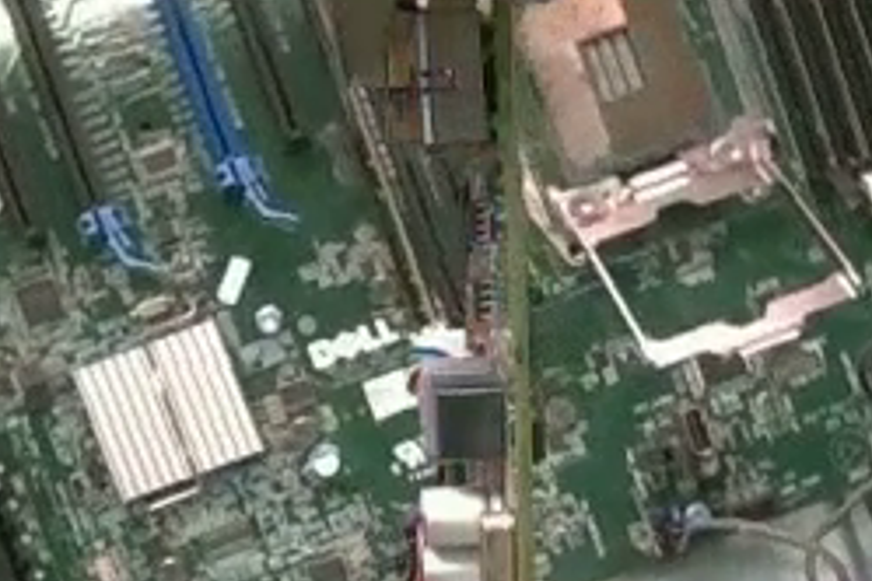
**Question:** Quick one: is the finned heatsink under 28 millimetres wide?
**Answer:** no

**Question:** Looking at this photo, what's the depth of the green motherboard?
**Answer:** 410 millimetres

